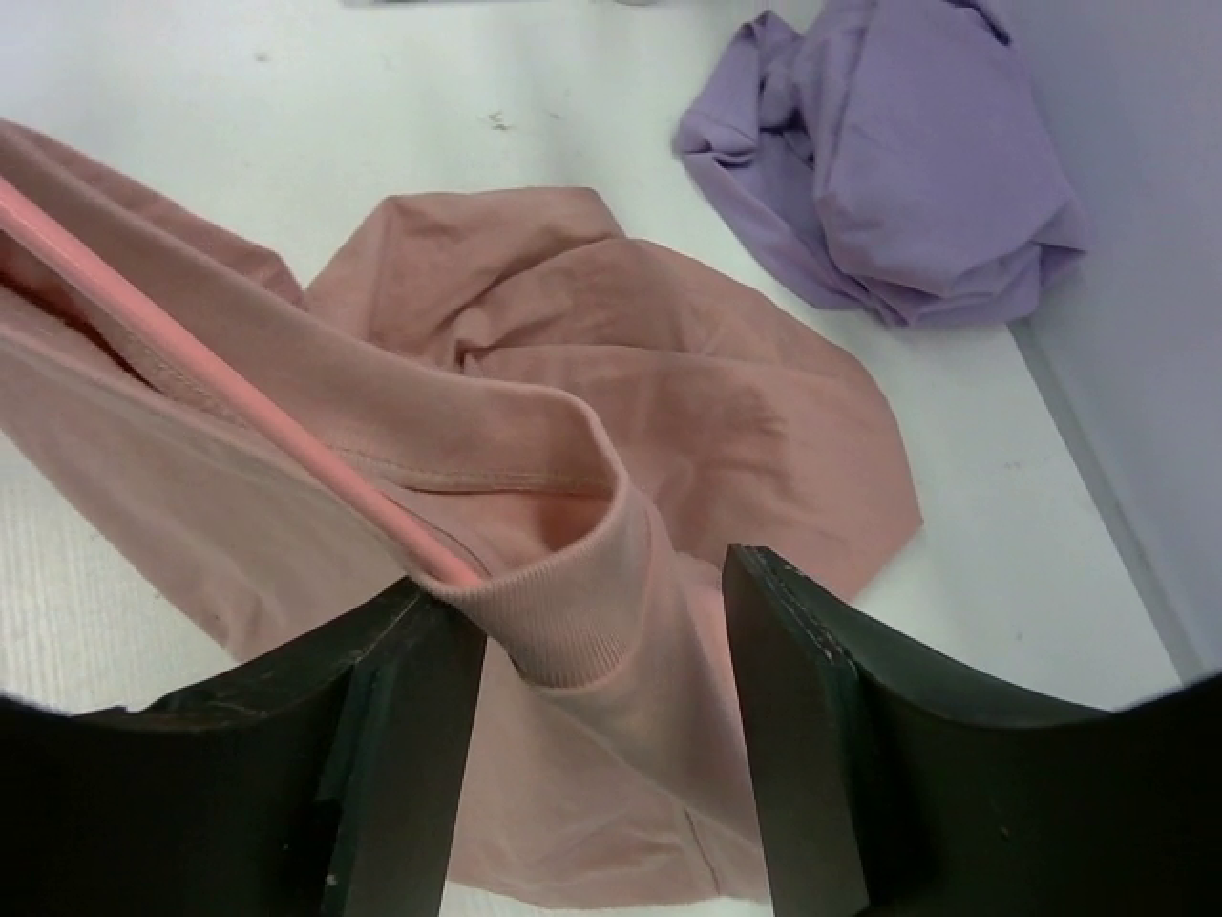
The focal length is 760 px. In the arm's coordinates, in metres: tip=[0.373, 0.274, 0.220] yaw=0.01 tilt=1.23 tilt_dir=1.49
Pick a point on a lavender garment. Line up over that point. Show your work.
Lavender garment: at (871, 151)
Going straight down, the gripper lands at: (497, 662)
Offset right in the image ≈ 0.180 m
Offset up in the image ≈ 0.263 m
Image right, in the arm's axes = (cos(yaw), sin(yaw)) = (cos(0.01), sin(0.01)) = (1.000, 0.010)
Image up, in the arm's axes = (-sin(yaw), cos(yaw)) = (-0.010, 1.000)
Move = offset right × image right + offset up × image up = 0.180 × (1.000, 0.010) + 0.263 × (-0.010, 1.000) = (0.177, 0.265) m
New position = tip + move = (0.373, 0.274) + (0.177, 0.265) = (0.550, 0.539) m
Length of the move = √(0.177² + 0.265²) = 0.319 m
Lined up to begin with (within 0.02 m)? 0.319 ≥ 0.02, so no
